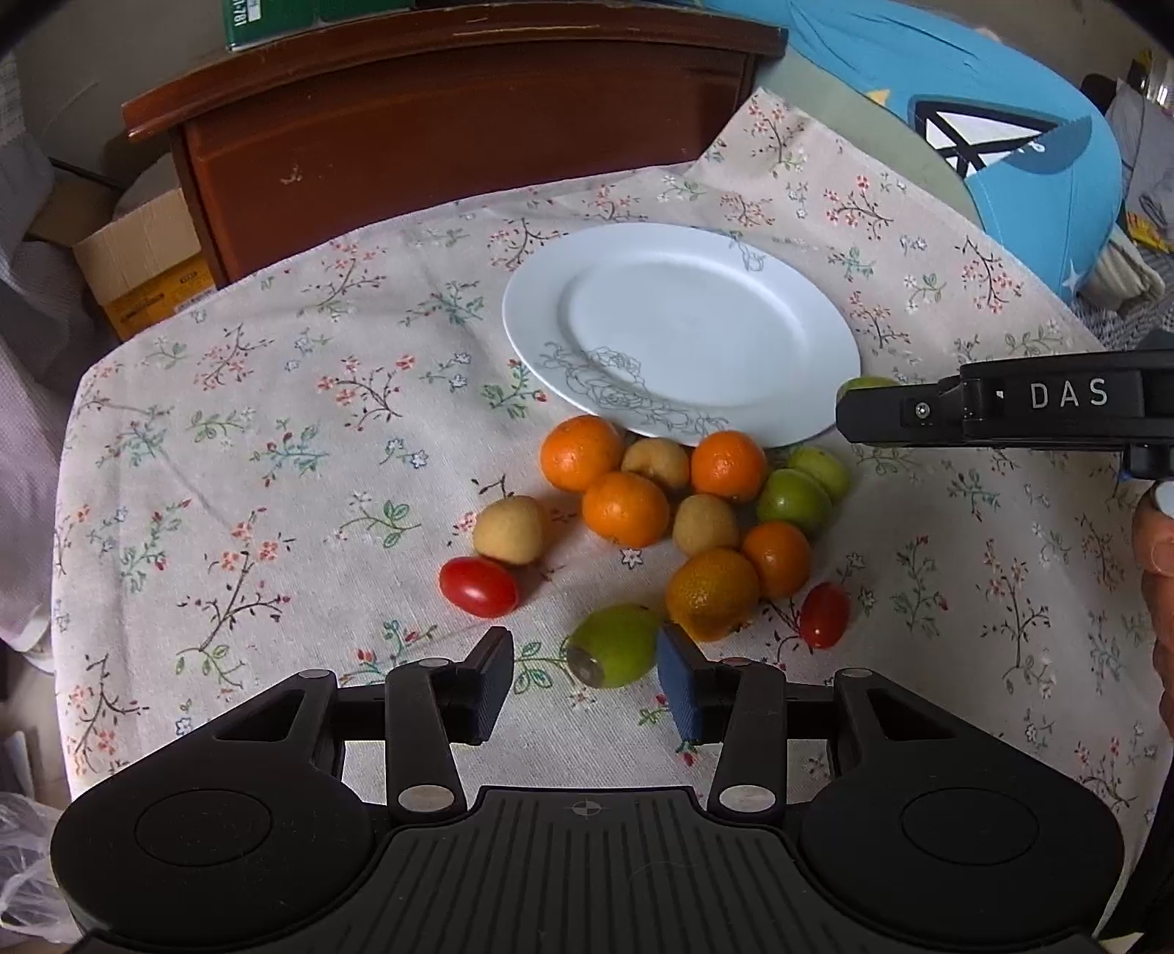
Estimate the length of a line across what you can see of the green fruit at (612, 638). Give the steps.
Physical size ≈ 2.9 cm
Edge pixels: (604, 688), (618, 605)
Size in the image = √((618 − 604)² + (688 − 605)²) = 84 px
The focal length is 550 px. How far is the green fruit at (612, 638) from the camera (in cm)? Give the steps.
Depth = focal length × physical size / size in the image = 550 × 2.9 / 84 = 19.0 cm
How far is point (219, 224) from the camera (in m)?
0.267
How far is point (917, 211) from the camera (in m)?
0.302
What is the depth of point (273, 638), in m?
0.187
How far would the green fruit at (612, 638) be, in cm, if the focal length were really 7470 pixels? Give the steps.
Depth = focal length × physical size / size in the image = 7470 × 2.9 / 84 = 257.9 cm
